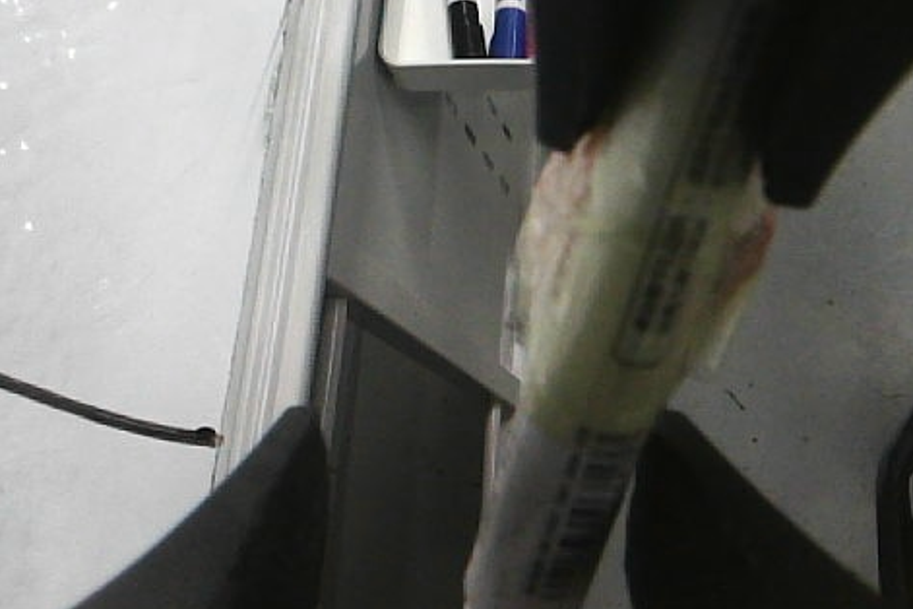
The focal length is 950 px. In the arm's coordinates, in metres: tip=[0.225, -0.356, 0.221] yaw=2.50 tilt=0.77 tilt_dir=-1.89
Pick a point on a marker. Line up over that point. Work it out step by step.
Marker: pixel (468, 41)
Going straight down, the gripper lands at: (477, 476)
Error right in the picture ≈ -0.078 m
Error up in the picture ≈ 0.213 m
Picture right, in the arm's axes = (cos(yaw), sin(yaw)) = (cos(2.50), sin(2.50)) = (-0.801, 0.598)
Picture up, in the arm's axes = (-sin(yaw), cos(yaw)) = (-0.598, -0.801)
Move = error right × picture right + error up × picture up = -0.078 × (-0.801, 0.598) + 0.213 × (-0.598, -0.801) = (-0.065, -0.217) m
Goal = tip + move = (0.225, -0.356) + (-0.065, -0.217) = (0.160, -0.573) m
Distance to move = √((-0.065)² + (-0.217)²) = 0.227 m
Lined up to begin with (within 0.02 m)? 0.227 ≥ 0.02, so no
